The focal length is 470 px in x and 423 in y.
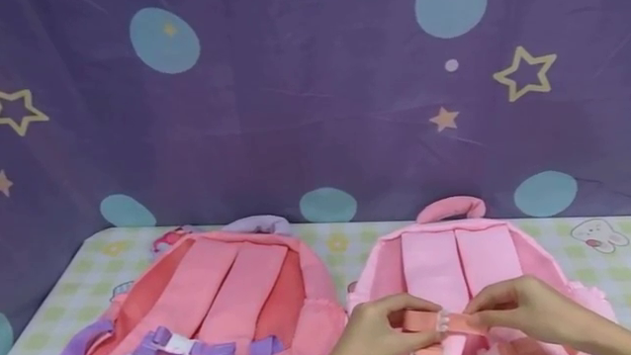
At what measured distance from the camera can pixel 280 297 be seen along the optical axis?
22.23 inches

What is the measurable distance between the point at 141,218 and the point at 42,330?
227 millimetres

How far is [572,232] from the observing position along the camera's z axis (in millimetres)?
641

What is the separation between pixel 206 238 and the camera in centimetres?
65.1

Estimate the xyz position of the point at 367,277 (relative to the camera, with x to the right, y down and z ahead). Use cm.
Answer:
(6.3, 13.4, 55.6)

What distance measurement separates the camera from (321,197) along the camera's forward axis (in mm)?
697

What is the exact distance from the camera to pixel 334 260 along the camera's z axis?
0.641 m

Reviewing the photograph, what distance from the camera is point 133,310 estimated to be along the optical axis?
0.547 m

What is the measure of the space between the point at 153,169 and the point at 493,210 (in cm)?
49.2

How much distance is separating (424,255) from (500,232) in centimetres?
10.8

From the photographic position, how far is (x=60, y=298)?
64.4 centimetres

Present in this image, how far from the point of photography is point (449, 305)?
0.463 m

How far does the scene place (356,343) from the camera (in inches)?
15.03

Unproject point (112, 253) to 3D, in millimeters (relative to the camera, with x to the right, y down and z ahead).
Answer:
(-303, 128, 714)

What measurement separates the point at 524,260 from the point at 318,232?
0.284 meters

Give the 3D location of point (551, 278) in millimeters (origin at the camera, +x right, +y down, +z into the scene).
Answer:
(271, 127, 514)
